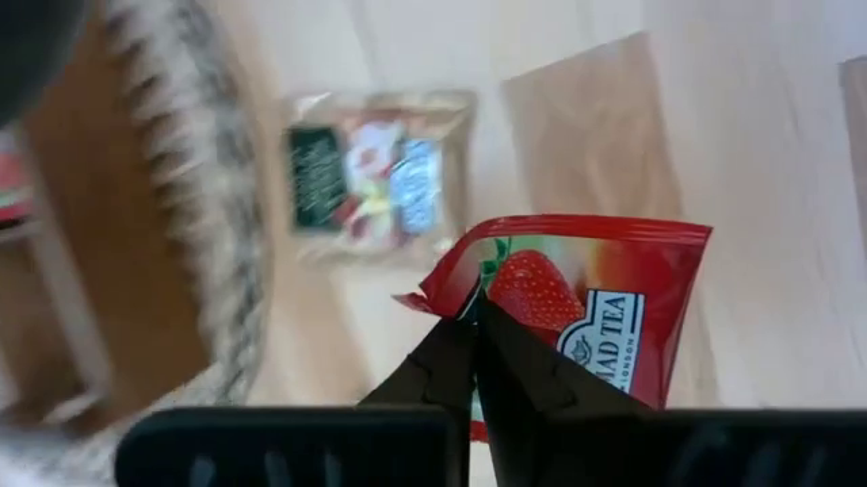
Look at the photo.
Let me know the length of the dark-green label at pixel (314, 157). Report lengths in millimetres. 40 millimetres
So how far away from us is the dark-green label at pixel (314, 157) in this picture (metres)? 0.172 metres
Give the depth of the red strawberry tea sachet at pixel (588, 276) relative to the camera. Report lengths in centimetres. 9.9 centimetres
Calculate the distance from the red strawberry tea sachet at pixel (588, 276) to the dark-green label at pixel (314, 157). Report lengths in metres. 0.117 metres
